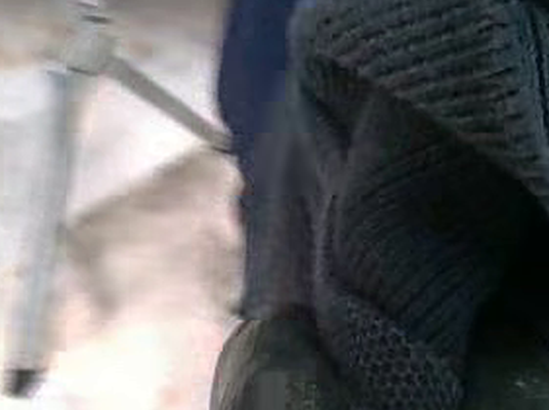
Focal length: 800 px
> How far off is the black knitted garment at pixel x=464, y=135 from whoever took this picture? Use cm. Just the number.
6.2
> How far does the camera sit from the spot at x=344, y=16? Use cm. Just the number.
6.7
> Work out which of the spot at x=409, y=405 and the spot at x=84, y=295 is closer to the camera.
spot at x=409, y=405
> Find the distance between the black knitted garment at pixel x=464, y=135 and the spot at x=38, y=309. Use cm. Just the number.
80.6
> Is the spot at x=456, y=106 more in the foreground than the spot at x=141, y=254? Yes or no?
yes
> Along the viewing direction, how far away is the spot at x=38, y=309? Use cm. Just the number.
81.7
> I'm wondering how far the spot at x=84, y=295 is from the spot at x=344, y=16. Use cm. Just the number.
90.9
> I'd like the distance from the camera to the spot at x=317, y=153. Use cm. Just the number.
7.6
